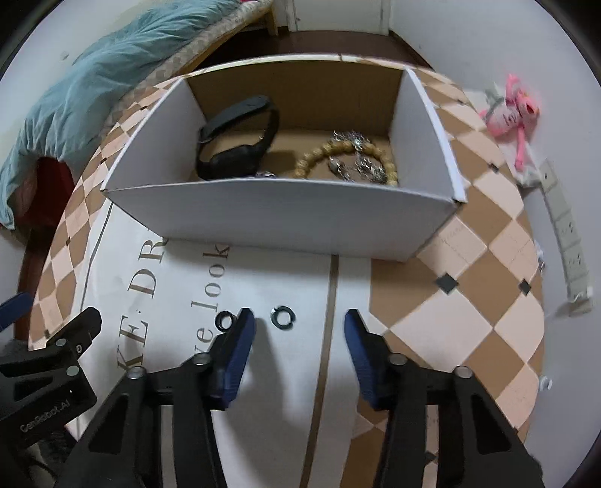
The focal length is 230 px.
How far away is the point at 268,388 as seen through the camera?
0.116 meters

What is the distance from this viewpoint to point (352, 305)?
0.424 feet

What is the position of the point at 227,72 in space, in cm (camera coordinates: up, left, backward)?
(14.0, 5.5, -13.0)

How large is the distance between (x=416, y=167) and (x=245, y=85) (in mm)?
140

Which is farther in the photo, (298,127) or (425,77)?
(425,77)

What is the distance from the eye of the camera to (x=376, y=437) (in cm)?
9.8

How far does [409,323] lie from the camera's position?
12.2 cm

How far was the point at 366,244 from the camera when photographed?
0.120m

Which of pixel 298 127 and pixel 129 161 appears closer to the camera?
pixel 129 161

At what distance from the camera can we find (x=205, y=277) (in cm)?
14.3

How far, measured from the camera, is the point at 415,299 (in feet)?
0.414

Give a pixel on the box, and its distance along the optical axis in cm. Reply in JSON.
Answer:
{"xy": [285, 217], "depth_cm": 10.3}

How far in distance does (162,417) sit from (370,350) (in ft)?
0.480

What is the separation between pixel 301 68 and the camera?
0.413ft

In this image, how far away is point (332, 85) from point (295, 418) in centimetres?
22.2

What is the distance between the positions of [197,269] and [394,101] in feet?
0.625

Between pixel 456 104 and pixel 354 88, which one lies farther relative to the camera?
pixel 456 104

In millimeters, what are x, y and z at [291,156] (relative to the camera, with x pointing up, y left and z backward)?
(77, 5, -170)

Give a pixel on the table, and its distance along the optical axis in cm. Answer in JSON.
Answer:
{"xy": [443, 326], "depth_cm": 11.8}
